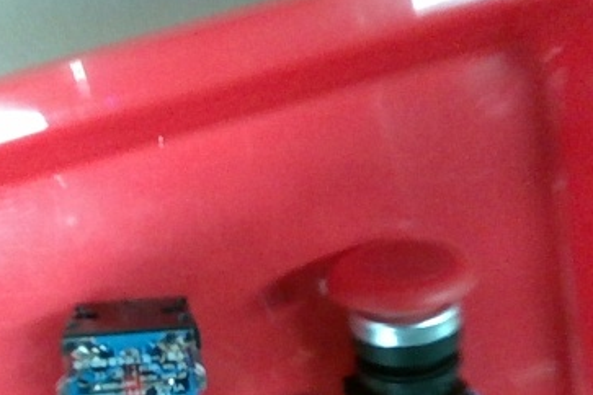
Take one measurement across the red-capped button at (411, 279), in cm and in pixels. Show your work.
Real size ≈ 3.7 cm
Opposite edges: (327, 279), (474, 279)
Size in the image = 474 − 327 = 147 px
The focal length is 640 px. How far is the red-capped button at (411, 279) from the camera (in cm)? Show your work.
Depth = focal length × real size / size in the image = 640 × 3.7 / 147 = 16.1 cm
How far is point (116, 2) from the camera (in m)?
0.159
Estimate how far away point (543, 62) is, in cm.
17.1
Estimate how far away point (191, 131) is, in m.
0.168
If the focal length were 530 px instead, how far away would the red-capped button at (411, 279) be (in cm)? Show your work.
Depth = focal length × real size / size in the image = 530 × 3.7 / 147 = 13.3 cm
